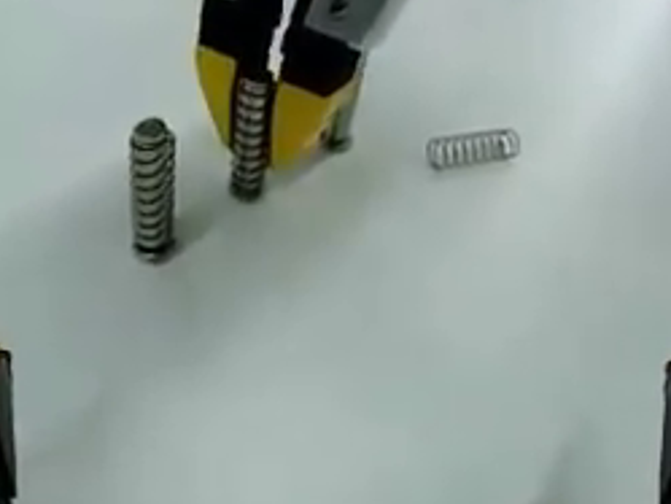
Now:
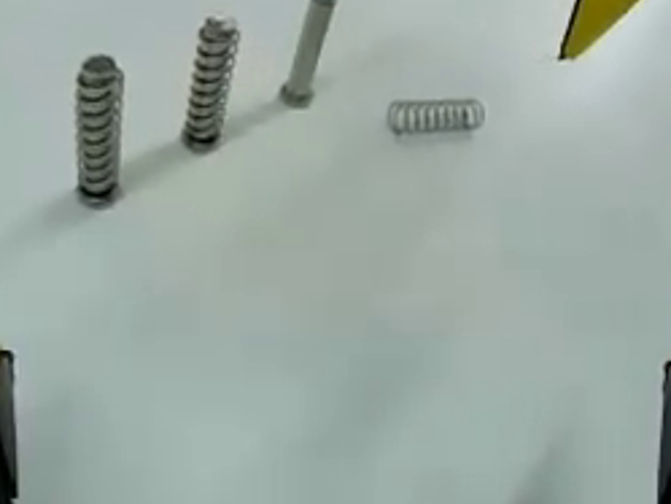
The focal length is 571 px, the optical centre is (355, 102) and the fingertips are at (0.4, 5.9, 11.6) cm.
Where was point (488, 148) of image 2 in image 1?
[524, 176]
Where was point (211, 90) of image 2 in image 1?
[256, 143]
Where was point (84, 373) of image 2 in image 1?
[132, 416]
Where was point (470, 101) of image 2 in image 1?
[504, 130]
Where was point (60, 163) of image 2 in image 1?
[113, 221]
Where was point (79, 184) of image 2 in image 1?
[134, 242]
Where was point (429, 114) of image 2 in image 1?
[466, 147]
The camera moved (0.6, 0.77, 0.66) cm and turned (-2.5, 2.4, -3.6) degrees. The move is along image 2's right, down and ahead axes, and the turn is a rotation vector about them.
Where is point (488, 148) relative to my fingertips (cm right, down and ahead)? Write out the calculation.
In image 1: (524, 176)
Lens distortion: too large to triangulate
Estimated depth ≈ 29.2 cm
Right of the camera ≈ 7.0 cm
Down from the camera ≈ 2.4 cm
From the fingertips = (right, down, depth) - fingertips = (7.0, 2.4, 29.2) - (0.4, 5.9, 11.6) = (6.6, -3.5, 17.6) cm
Is that point where the fingertips would close? no
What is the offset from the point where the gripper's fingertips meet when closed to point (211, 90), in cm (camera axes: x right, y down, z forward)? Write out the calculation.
In image 1: (256, 143)
Lens distortion: small
With the camera's turn undone = (256, 143) rotated by (2.5, -2.4, 3.6) degrees = (230, 111)
Parallax in y = 111 - 90 = 21 px
Pixels from centre = 111 - 102 = 9 px
Depth = (focal length * move down - pixels from centre * move ahead) / parallax = (571 * 0.77 - 9 * 0.66) / 21 = (439.67 - 5.94) / 21 = 433.73 / 21 = 20.7 cm
Right of the camera = (x - centre x) * depth / focal length = (211 - 355) * 20.7 / 571 = -5.2 cm
Down from the camera = (y - centre y) * depth / focal length = (90 - 102) * 20.7 / 571 = -0.4 cm
From the fingertips = (right, down, depth) - fingertips = (-5.2, -0.4, 20.7) - (0.4, 5.9, 11.6) = (-5.6, -6.3, 9.1) cm
Is that point where the fingertips would close? no
